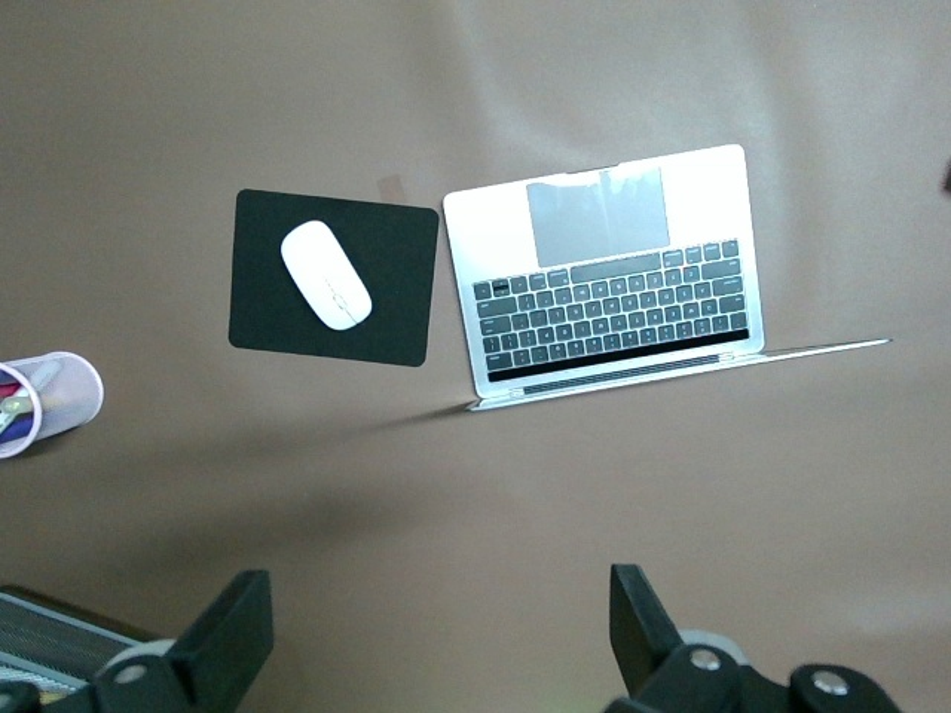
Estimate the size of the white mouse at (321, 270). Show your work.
Real size ≈ 11.2 cm
Edges: (296, 228), (355, 326)
Size in pixels = √((355 - 296)² + (326 - 228)²) = 114 px
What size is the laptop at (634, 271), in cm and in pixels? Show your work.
Real size ≈ 30.3 cm
Edges: (460, 302), (753, 251)
Size in pixels = √((753 - 460)² + (302 - 251)²) = 297 px
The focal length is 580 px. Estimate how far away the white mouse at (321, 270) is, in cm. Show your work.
Depth = focal length · real size / size in pixels = 580 · 11.2 / 114 = 57.0 cm
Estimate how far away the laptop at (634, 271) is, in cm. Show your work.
Depth = focal length · real size / size in pixels = 580 · 30.3 / 297 = 59.2 cm
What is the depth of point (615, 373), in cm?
60.1
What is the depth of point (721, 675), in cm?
10.0
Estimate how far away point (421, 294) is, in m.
0.593
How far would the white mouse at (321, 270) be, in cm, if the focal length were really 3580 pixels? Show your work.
Depth = focal length · real size / size in pixels = 3580 · 11.2 / 114 = 351.7 cm
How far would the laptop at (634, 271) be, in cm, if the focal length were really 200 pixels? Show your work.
Depth = focal length · real size / size in pixels = 200 · 30.3 / 297 = 20.4 cm
